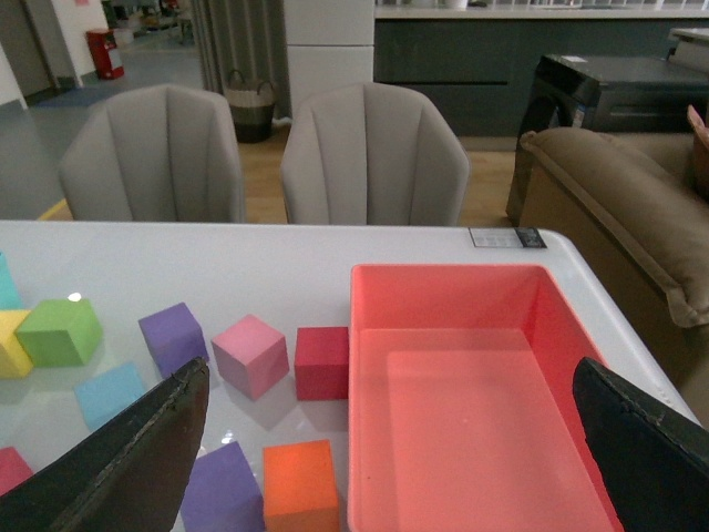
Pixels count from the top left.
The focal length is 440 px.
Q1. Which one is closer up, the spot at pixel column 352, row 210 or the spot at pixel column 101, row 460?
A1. That would be the spot at pixel column 101, row 460.

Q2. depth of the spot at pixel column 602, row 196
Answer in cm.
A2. The depth is 118.5 centimeters.

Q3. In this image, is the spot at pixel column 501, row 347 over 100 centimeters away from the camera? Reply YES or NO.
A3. NO.

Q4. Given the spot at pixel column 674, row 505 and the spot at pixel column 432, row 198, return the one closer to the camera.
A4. It's the spot at pixel column 674, row 505.

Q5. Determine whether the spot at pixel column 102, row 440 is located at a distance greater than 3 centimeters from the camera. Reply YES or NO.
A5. YES.

